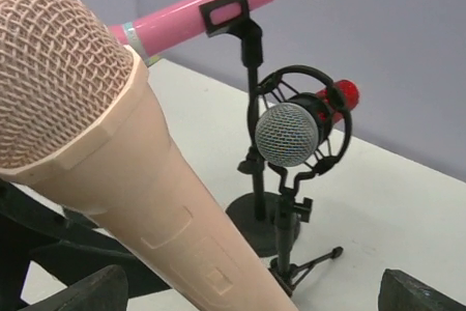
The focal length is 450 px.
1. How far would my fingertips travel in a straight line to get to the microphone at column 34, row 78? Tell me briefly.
My estimate: 0.085 m.
